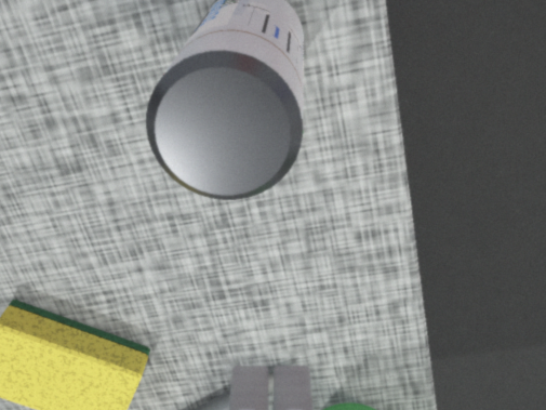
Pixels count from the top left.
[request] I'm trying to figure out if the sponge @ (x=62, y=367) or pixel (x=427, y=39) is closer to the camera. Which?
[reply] sponge @ (x=62, y=367)
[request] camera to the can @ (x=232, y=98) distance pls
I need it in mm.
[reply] 195
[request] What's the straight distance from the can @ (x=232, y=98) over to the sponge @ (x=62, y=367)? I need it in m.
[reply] 0.276
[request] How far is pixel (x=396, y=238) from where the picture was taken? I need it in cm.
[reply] 37.2
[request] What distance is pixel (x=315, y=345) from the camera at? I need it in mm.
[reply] 415
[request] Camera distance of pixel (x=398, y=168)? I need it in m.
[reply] 0.350
